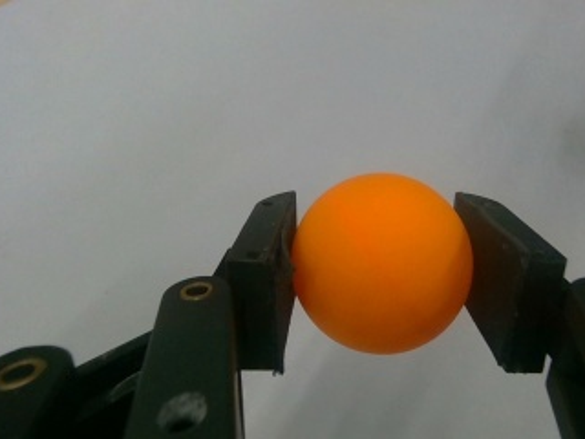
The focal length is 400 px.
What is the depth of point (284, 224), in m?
0.094
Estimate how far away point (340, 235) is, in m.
0.086
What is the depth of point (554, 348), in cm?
7.6
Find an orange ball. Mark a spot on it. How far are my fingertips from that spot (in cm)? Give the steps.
Where the fingertips would meet: pixel (370, 226), depth ≈ 11.2 cm
Orange ball: pixel (381, 251), depth ≈ 8.3 cm
Forward = object depth - fingertip depth = 8.3 - 11.2 = -2.9 cm
Right of the fingertips ≈ 0.0 cm
Down from the fingertips ≈ 0.5 cm
Straight-line distance = sqrt(forward^2 + right^2 + down^2) = sqrt((-2.9)^2 + 0.0^2 + 0.5^2) = 2.9 cm
